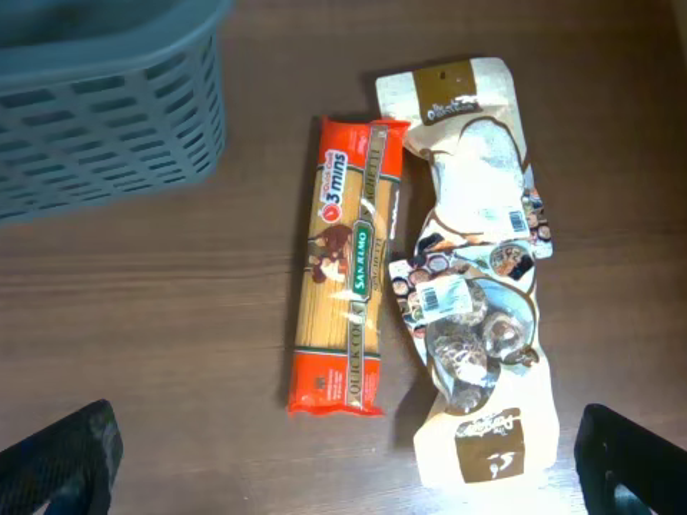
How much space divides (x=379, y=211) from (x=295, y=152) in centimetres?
11.5

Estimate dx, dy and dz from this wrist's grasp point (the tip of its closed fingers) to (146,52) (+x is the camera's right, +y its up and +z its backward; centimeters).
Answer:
(-9.1, 12.8, -11.7)

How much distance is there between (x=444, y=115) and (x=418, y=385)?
290 millimetres

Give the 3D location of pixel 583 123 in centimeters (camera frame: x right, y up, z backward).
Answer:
(28.6, 16.0, -54.7)

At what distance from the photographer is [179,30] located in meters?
0.21

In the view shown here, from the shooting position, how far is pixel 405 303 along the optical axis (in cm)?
46.4

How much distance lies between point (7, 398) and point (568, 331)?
560mm

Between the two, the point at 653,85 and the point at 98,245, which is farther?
the point at 653,85

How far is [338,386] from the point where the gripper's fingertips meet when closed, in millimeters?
336

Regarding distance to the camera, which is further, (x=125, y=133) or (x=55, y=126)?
(x=125, y=133)

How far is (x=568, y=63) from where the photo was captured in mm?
561

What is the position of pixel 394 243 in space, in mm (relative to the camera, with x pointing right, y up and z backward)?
(53, 14, -486)

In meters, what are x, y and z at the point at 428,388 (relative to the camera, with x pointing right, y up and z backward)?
(0.086, -0.132, -0.469)

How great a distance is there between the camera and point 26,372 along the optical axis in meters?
0.43

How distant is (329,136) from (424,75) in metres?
0.14

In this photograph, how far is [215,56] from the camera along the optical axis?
0.30 meters

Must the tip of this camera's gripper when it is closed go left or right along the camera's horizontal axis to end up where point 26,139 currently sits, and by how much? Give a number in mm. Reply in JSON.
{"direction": "left", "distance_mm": 192}

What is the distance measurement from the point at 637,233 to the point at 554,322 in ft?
0.49

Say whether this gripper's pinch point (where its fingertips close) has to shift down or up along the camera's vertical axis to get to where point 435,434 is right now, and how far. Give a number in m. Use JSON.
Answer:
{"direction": "down", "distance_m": 0.132}

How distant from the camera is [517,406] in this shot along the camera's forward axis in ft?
1.48

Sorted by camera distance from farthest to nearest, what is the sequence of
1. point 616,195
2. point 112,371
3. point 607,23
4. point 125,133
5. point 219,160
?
point 607,23 > point 616,195 > point 219,160 > point 112,371 > point 125,133

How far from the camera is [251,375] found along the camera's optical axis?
0.45m

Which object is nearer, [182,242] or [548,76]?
[182,242]

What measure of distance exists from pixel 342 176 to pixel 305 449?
268 millimetres

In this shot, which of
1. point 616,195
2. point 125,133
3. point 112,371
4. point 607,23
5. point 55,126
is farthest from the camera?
point 607,23

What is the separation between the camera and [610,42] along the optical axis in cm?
57.5

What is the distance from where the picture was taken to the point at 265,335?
1.519 feet
